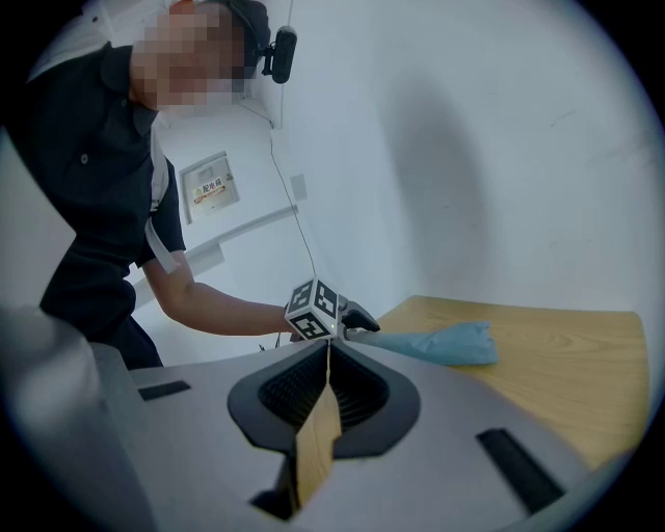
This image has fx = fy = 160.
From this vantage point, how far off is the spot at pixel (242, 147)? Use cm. 103.6 cm
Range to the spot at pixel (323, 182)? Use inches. 30.6 in
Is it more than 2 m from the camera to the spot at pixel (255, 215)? no
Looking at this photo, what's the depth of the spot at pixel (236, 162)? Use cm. 102.2 cm
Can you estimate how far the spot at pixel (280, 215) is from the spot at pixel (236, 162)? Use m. 0.606 m
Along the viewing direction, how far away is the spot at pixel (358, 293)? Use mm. 923 mm
